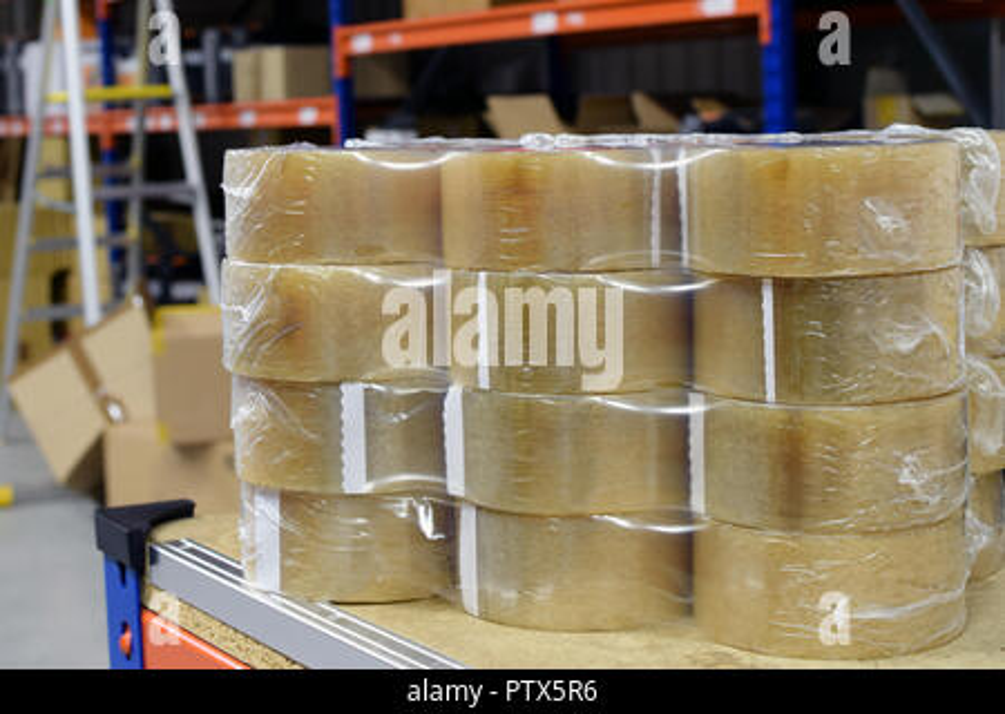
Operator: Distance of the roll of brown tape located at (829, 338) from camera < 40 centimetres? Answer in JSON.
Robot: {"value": false}
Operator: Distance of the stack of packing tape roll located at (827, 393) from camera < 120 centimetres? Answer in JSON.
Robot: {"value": true}
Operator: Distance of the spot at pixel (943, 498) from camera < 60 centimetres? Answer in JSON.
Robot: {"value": false}
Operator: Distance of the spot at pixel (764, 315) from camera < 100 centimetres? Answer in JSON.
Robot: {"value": true}
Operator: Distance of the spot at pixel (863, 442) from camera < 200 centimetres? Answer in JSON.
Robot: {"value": true}
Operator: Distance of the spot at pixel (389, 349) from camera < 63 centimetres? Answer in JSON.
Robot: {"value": false}
